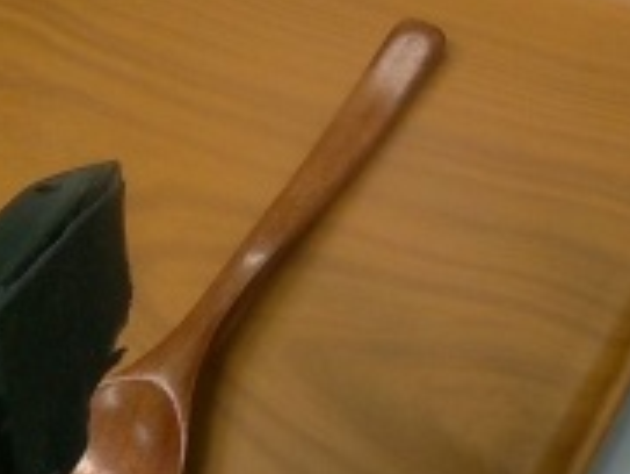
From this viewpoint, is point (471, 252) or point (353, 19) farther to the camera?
point (353, 19)

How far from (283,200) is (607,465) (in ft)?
0.316

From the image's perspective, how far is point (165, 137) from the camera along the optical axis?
8.73 inches

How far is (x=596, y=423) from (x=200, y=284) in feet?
0.322

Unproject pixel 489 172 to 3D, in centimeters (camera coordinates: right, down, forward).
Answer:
(4.3, -1.6, 18.8)

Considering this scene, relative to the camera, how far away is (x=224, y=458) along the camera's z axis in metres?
0.169

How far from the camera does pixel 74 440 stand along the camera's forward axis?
8.3 cm

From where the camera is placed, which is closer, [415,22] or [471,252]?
[471,252]

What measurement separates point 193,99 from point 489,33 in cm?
8.9

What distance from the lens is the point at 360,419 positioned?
16.5cm

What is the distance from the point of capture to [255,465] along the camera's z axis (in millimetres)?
166

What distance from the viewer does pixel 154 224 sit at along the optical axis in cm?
20.7

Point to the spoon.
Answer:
(283, 231)

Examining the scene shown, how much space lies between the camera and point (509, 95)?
0.198 m

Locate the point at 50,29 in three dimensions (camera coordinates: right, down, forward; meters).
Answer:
(-0.093, -0.073, 0.262)

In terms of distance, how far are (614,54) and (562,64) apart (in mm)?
14

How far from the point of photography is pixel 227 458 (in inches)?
6.65

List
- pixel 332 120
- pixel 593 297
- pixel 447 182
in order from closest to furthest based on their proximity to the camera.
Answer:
1. pixel 593 297
2. pixel 447 182
3. pixel 332 120
